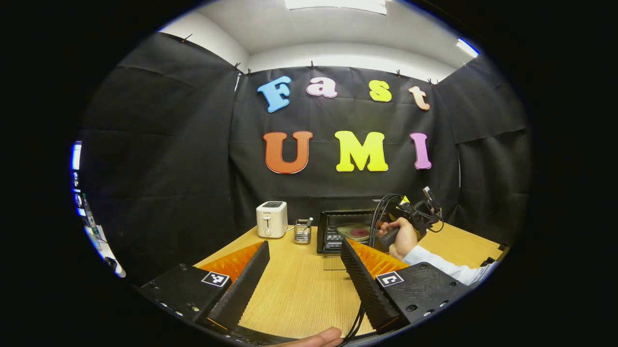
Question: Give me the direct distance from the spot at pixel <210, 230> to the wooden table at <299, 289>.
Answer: roughly 741 mm

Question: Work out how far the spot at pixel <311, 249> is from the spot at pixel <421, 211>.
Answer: roughly 412 mm

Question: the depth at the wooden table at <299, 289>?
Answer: roughly 290 mm

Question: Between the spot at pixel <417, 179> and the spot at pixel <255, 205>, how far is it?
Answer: roughly 1088 mm

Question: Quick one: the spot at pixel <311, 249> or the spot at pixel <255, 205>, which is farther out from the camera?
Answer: the spot at pixel <255, 205>

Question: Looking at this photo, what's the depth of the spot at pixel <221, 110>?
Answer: roughly 876 mm

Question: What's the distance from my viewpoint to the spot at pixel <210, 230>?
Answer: roughly 758 mm

